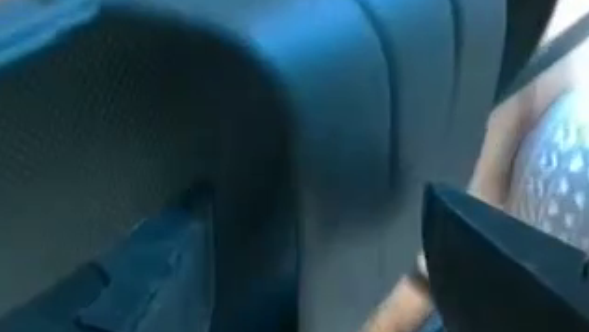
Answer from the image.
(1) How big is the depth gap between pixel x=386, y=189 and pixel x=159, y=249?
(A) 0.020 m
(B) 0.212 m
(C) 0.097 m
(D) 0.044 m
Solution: (D)
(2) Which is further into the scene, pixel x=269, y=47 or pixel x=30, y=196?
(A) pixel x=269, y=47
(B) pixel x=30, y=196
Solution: (B)
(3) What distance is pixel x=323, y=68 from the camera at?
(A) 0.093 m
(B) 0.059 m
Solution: (A)
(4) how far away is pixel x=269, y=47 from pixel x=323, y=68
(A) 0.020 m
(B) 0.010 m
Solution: (B)
